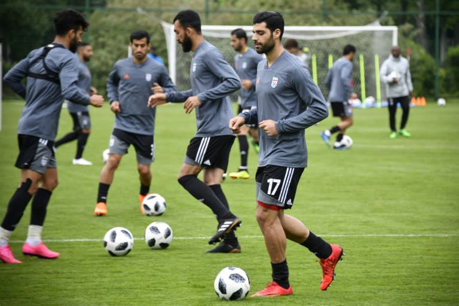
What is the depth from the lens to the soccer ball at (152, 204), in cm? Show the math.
Opposite edges: (141, 204), (166, 204)
Actual size parallel to the image plane ~ 31.2 cm
Apparent size = 166 - 141 = 25 px
Focal length ~ 1570 px
Depth = focal length * actual size / apparent size = 1570 * 31.2 / 25 = 1959.4 cm
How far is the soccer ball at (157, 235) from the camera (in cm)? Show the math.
Opposite edges: (144, 235), (173, 235)
Actual size parallel to the image plane ~ 28.5 cm
Apparent size = 173 - 144 = 29 px
Depth = focal length * actual size / apparent size = 1570 * 28.5 / 29 = 1542.9 cm
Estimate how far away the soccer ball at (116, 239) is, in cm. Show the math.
Opposite edges: (102, 241), (134, 241)
Actual size parallel to the image plane ~ 29.9 cm
Apparent size = 134 - 102 = 32 px
Depth = focal length * actual size / apparent size = 1570 * 29.9 / 32 = 1467.0 cm
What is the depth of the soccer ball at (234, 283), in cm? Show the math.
Opposite edges: (213, 283), (250, 283)
Actual size parallel to the image plane ~ 27.6 cm
Apparent size = 250 - 213 = 37 px
Depth = focal length * actual size / apparent size = 1570 * 27.6 / 37 = 1171.1 cm
